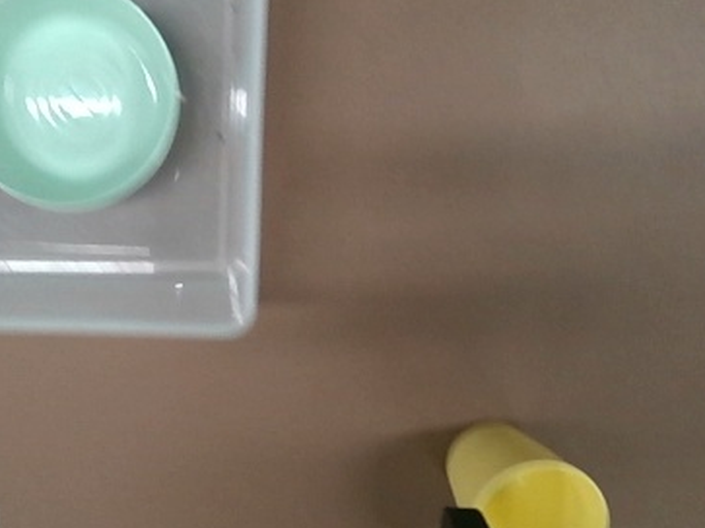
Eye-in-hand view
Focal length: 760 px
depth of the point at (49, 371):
44.9 centimeters.
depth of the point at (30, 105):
42.1 centimeters.
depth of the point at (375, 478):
49.5 centimeters.
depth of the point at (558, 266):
48.9 centimeters.
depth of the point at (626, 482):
52.4 centimeters.
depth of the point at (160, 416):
46.5 centimeters.
